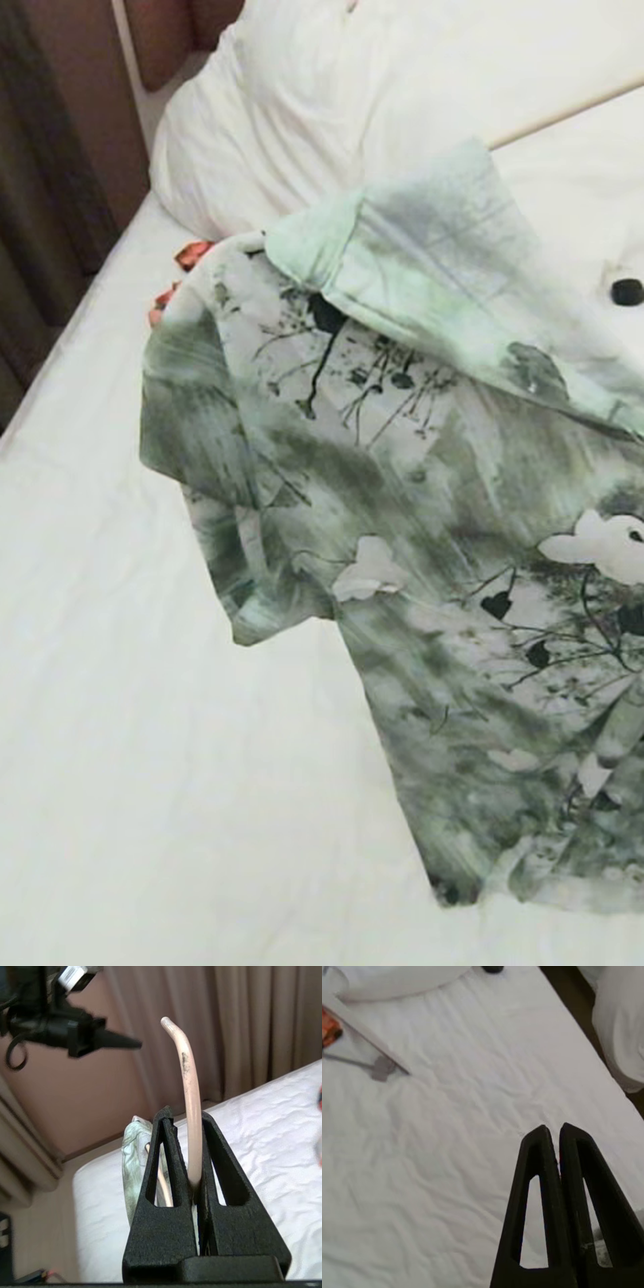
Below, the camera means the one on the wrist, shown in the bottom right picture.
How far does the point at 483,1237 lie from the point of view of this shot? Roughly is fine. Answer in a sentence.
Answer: The point at 483,1237 appears at a camera distance of 73 cm.
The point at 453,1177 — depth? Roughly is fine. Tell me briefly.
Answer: The point at 453,1177 is at a depth of 79 cm.
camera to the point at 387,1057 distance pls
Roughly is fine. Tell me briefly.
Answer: The point at 387,1057 sits 89 cm from the camera.
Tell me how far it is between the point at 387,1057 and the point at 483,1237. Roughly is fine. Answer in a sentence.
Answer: A string stretched from the point at 387,1057 to the point at 483,1237 would measure 42 cm.
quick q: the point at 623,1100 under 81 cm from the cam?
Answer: no
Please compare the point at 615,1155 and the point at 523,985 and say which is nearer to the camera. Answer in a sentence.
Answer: Comparing the point at 615,1155 with the point at 523,985, the nearer to the camera is the point at 615,1155.
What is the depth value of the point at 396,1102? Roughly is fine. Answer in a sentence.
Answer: The range from the camera to the point at 396,1102 is 85 cm.
